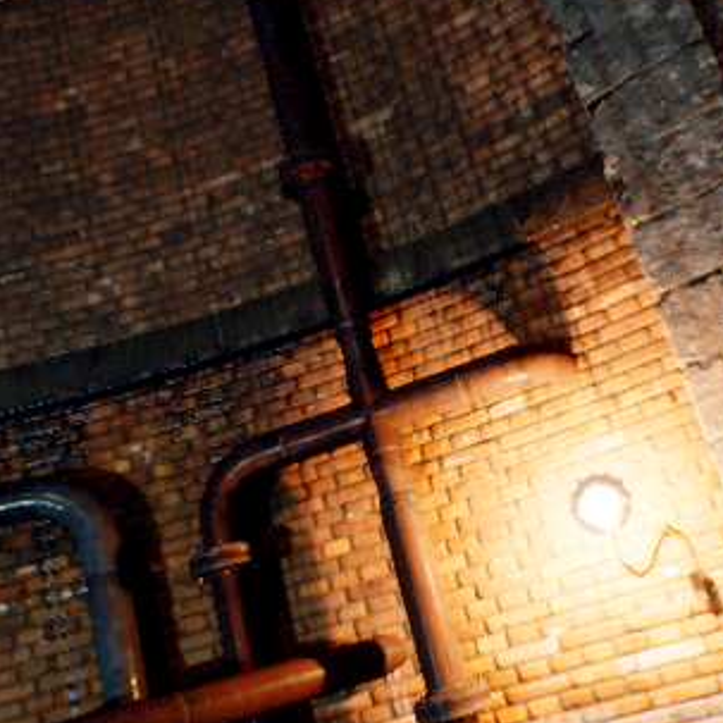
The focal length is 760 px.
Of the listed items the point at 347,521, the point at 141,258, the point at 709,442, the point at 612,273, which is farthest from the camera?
the point at 141,258

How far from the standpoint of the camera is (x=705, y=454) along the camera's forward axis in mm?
3584

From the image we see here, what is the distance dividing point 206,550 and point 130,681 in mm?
744

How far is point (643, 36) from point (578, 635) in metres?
3.11

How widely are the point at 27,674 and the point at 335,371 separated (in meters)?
2.38

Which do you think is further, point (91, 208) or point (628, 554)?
point (91, 208)

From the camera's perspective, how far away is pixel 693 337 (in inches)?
140

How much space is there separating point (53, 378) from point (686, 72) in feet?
12.8

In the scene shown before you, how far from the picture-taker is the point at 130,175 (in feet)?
17.6

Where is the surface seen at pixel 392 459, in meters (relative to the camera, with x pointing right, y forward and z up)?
(0.18, 3.89, -0.51)

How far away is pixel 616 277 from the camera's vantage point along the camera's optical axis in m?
4.00

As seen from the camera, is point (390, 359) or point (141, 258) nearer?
point (390, 359)

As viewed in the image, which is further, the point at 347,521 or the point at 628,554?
the point at 347,521

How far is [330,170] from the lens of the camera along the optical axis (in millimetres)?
4514

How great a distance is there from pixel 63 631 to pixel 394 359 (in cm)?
240

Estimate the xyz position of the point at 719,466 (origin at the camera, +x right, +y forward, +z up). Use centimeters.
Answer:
(168, 337, -49)

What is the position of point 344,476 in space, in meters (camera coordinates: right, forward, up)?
(-0.08, 4.38, -0.67)

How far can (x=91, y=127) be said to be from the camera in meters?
5.53

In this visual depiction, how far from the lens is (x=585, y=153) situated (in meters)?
4.24

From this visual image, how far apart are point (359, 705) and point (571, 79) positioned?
3665mm

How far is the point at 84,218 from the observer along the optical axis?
5305 mm

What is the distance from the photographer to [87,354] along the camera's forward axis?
4844mm

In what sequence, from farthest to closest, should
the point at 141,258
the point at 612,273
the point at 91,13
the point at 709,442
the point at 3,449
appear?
the point at 91,13, the point at 141,258, the point at 3,449, the point at 612,273, the point at 709,442
